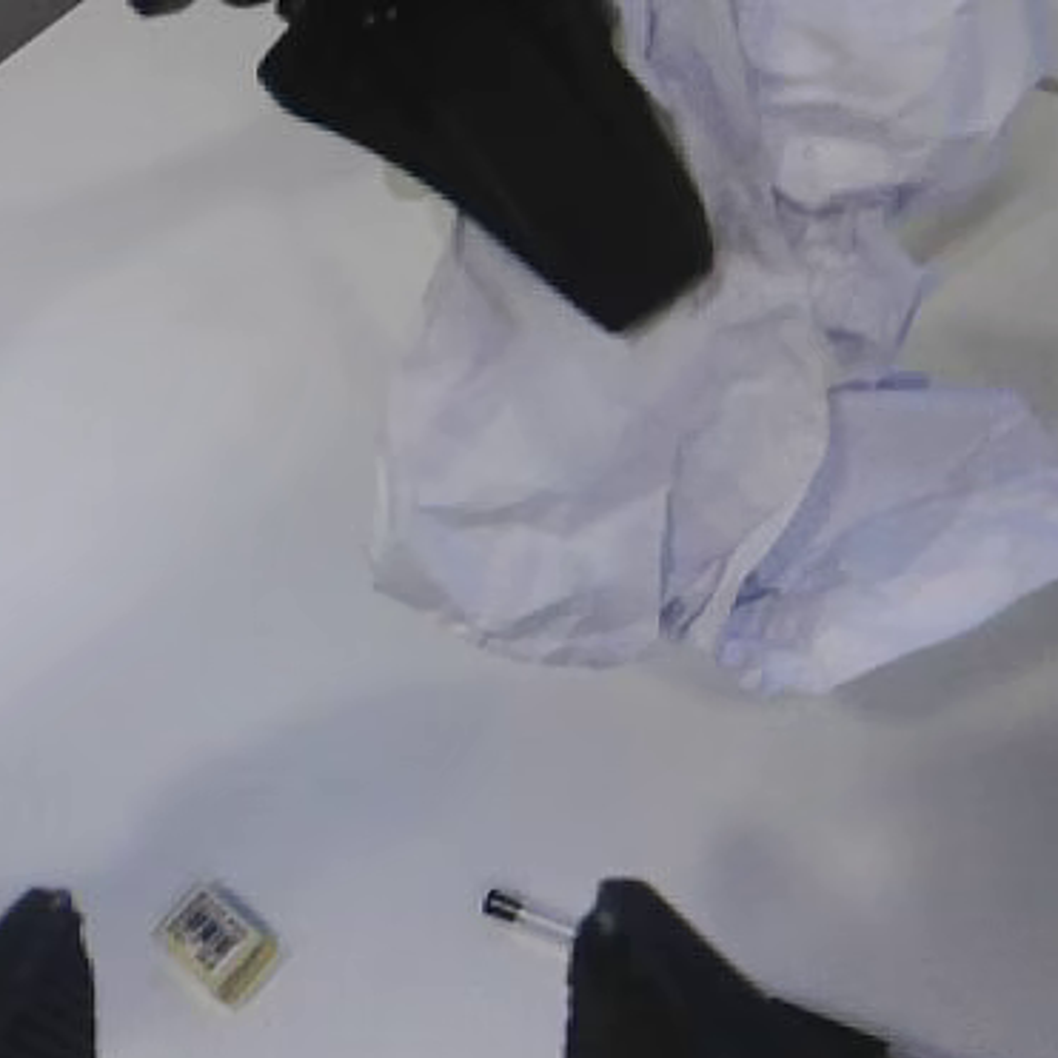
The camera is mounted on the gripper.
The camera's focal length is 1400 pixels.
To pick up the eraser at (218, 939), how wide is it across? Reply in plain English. For the eraser at (218, 939), the width is 3.6cm.
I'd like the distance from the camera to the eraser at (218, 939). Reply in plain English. Relative to the camera, the eraser at (218, 939) sits at a depth of 43.2cm.
